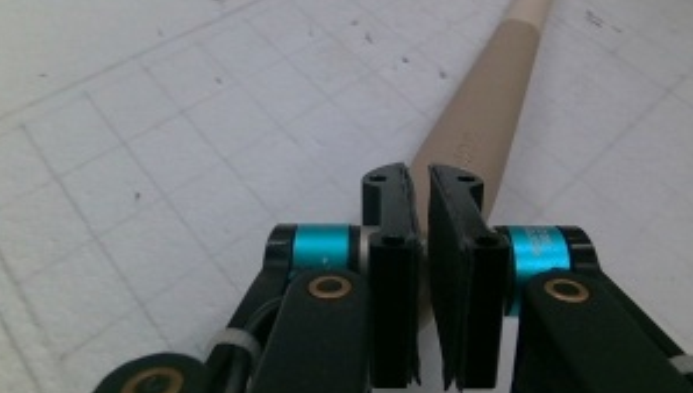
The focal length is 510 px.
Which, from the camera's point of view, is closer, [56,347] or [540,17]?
[56,347]

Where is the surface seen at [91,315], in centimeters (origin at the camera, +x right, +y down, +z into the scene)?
(-6.1, 2.8, 12.4)

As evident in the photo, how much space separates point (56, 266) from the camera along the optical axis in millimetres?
130

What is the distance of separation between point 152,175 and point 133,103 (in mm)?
29

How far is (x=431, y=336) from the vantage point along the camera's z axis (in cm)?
10.8

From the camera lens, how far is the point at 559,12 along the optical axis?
195mm

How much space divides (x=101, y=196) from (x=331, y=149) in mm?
65

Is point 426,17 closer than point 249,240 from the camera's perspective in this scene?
No

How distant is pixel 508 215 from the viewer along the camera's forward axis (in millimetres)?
138

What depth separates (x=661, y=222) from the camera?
14.5cm

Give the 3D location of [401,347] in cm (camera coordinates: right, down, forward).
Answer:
(0.9, 2.4, 8.0)

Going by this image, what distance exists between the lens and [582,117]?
0.17m

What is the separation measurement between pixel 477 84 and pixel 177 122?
0.10m

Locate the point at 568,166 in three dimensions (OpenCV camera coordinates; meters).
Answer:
(0.069, -0.009, 0.154)

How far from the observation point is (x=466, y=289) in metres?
0.08

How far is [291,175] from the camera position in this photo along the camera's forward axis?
0.485ft

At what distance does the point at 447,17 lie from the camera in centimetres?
19.0

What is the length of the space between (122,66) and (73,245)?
6.6 centimetres

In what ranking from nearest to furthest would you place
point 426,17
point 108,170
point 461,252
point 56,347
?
point 461,252 < point 56,347 < point 108,170 < point 426,17

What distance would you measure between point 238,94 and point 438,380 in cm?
10.5

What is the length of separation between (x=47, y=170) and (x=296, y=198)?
0.231 feet

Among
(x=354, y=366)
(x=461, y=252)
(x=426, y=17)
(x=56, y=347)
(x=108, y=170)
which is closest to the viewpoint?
(x=354, y=366)

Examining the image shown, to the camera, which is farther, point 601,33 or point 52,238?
point 601,33
